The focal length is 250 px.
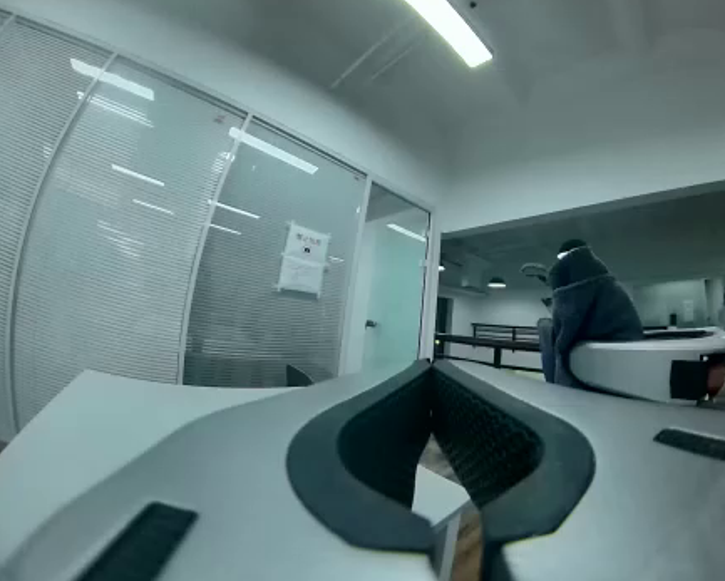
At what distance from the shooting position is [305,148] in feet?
6.265

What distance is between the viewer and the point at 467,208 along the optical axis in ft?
8.554

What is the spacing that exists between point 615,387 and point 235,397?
1216 millimetres

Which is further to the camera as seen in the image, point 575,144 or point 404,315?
point 404,315

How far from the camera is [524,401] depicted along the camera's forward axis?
0.066 metres

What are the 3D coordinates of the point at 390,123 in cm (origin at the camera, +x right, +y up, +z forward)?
(23.9, 183.3, 241.0)

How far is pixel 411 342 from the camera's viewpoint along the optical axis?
9.349ft

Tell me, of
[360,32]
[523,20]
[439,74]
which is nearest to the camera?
[523,20]

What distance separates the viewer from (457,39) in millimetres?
1097

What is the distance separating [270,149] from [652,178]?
3.019 m

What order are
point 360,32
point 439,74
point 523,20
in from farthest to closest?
1. point 439,74
2. point 360,32
3. point 523,20

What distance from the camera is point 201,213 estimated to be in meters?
1.543

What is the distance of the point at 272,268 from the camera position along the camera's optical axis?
1.835 meters

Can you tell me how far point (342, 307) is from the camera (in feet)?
7.147

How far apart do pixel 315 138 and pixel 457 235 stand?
74.79 inches

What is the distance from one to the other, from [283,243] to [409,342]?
1748 mm

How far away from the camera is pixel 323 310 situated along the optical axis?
81.99 inches

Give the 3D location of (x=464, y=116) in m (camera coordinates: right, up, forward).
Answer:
(1.197, 2.179, 2.509)

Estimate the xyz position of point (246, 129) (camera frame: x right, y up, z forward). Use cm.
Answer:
(-91.0, 112.2, 163.2)

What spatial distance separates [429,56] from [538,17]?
3.756 feet

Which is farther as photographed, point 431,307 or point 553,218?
point 431,307

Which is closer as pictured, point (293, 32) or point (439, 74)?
point (293, 32)

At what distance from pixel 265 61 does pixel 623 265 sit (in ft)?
17.349
